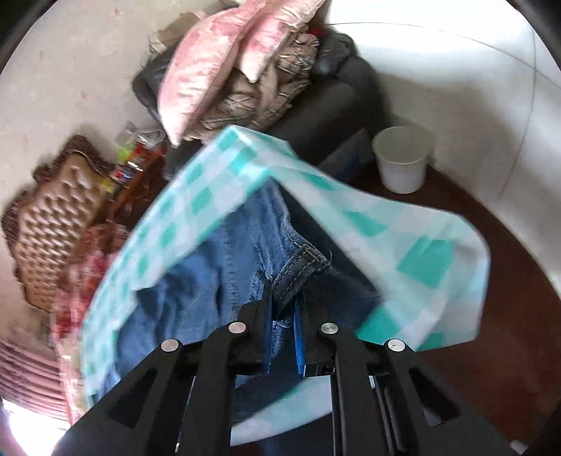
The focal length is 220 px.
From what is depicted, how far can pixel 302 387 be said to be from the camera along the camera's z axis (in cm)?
16.8

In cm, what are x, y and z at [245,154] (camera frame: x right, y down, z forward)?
(-7.0, -14.6, 38.5)

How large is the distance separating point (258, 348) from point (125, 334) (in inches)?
17.97

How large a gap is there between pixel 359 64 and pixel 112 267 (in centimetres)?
117.6

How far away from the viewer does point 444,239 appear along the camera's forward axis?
0.190 meters

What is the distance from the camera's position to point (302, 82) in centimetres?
64.9

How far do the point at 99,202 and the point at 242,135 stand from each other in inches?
57.46

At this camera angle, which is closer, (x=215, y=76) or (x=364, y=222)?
(x=364, y=222)

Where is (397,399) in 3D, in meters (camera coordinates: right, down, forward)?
(0.035, 0.051, 0.044)

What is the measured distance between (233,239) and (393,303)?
7.99 inches

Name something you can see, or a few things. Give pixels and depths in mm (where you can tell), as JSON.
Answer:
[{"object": "jeans", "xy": [301, 261], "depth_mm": 122}, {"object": "white bucket", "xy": [402, 161]}]

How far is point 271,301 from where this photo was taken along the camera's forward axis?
108 millimetres

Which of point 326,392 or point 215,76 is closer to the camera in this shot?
point 326,392

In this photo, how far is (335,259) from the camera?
0.671 ft

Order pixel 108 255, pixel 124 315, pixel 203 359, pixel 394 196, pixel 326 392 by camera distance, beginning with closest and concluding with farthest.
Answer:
pixel 203 359
pixel 326 392
pixel 124 315
pixel 394 196
pixel 108 255

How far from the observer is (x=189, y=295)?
11.07 inches

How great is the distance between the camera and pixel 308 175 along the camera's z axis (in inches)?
13.72

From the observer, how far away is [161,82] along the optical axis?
0.777 m
